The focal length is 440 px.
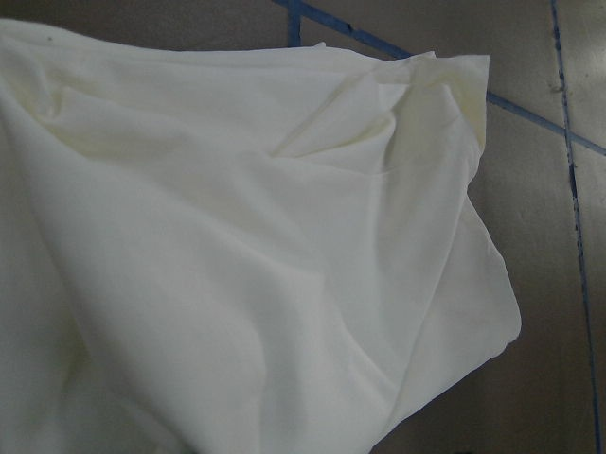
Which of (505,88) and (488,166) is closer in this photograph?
(488,166)

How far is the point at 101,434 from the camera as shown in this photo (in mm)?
182

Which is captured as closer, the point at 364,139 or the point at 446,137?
the point at 364,139

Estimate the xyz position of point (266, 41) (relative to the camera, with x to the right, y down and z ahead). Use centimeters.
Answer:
(-2.2, -11.4, 26.7)

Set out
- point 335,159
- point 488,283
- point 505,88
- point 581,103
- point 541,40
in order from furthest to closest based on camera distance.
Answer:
point 581,103, point 541,40, point 505,88, point 488,283, point 335,159

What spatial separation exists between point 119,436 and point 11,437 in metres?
0.039

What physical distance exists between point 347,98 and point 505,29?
289 mm

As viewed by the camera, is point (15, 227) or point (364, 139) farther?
point (364, 139)

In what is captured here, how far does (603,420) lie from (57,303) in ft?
1.781

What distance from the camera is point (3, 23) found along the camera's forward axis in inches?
7.01

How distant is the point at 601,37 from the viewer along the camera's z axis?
641 millimetres

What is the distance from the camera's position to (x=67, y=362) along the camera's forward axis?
18.0 centimetres

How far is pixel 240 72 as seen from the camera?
0.771ft

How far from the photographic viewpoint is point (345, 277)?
26.2cm

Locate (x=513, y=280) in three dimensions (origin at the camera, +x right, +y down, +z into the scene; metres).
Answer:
(0.191, 0.046, 0.399)

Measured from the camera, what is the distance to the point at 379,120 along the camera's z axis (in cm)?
29.9

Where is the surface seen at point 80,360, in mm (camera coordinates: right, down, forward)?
(-92, 54, 182)

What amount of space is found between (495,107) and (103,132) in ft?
1.208

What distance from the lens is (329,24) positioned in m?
0.302

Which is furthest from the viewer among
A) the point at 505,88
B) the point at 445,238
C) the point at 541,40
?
the point at 541,40

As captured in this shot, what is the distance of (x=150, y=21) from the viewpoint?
223 millimetres

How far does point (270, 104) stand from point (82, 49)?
0.312 feet

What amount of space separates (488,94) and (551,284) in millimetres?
200
